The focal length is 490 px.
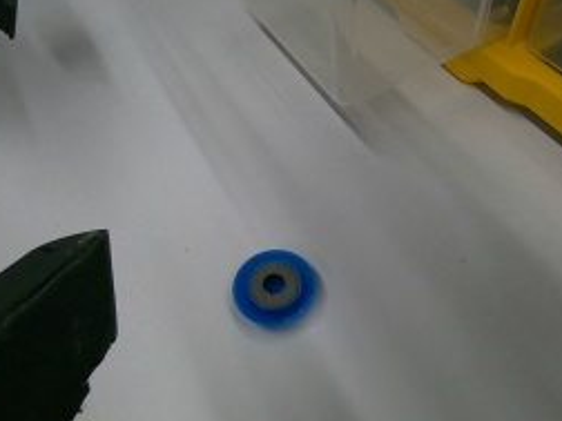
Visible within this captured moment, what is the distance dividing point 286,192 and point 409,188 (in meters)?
0.051

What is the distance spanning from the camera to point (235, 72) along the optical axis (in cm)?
25.1

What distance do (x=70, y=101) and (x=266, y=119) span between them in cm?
10.3

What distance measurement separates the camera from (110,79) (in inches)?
10.09

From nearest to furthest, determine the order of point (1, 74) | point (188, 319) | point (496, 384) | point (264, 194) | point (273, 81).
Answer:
point (496, 384) → point (188, 319) → point (264, 194) → point (273, 81) → point (1, 74)

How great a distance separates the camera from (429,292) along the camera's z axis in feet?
0.561

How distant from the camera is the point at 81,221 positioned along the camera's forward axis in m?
0.205

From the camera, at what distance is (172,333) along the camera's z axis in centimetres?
17.2

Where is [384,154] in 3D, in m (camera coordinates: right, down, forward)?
(0.045, -0.024, 0.209)

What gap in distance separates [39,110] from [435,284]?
0.207 m

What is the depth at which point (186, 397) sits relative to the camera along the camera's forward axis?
0.159 meters

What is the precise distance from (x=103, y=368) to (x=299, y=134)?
0.124 metres

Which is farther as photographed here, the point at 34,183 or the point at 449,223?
the point at 34,183

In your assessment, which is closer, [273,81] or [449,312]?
[449,312]

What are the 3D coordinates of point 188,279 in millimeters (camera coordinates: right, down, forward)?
(-35, 26, 184)

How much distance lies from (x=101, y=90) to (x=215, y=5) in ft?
0.288

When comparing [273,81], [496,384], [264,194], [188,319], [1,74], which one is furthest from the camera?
[1,74]

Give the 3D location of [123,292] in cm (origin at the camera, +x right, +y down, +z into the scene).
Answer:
(-5.8, 3.1, 18.3)

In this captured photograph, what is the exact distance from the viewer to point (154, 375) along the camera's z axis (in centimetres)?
16.4

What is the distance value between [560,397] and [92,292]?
14.3cm

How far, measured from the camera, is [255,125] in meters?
0.227

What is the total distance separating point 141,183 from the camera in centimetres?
21.3

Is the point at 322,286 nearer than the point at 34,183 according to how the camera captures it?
Yes
